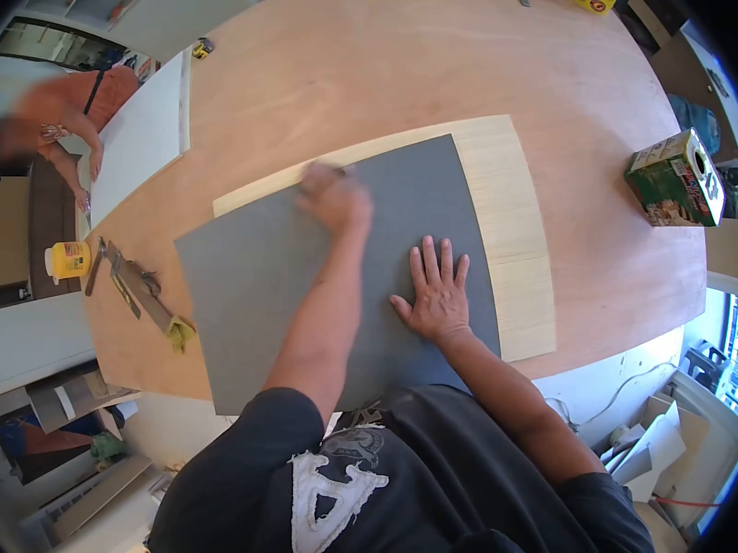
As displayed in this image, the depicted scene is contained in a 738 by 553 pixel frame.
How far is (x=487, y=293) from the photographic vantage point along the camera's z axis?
1.609 ft

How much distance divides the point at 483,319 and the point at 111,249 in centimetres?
118.8

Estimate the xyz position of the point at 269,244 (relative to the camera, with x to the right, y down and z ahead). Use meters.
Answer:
(-0.201, -0.067, 0.552)

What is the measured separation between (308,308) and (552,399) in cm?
154.4

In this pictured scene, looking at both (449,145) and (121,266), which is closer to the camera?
(449,145)

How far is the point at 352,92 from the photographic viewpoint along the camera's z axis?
0.514 metres

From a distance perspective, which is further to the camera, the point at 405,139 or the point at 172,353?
the point at 172,353

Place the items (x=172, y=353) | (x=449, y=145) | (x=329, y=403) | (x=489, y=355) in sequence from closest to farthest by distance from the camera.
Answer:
(x=329, y=403), (x=489, y=355), (x=449, y=145), (x=172, y=353)

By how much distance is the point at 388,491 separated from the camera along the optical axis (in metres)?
0.179

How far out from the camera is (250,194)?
1.809ft

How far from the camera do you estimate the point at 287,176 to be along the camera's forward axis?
0.531m

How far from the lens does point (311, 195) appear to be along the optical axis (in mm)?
515

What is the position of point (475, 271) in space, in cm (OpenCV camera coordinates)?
(19.5, -1.0, 49.5)

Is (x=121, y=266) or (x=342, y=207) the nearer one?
(x=342, y=207)

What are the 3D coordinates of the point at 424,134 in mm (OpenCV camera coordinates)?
(105, -258, 463)

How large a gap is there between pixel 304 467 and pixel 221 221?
0.567 m

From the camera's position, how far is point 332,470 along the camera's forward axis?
183 mm

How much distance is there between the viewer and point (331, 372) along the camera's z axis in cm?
33.0

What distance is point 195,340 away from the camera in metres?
0.664

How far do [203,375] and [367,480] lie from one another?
0.687 m

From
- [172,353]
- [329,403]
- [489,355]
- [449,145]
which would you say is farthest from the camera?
[172,353]

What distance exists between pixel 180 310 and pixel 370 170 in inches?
24.63

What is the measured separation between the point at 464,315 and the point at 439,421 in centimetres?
23.4
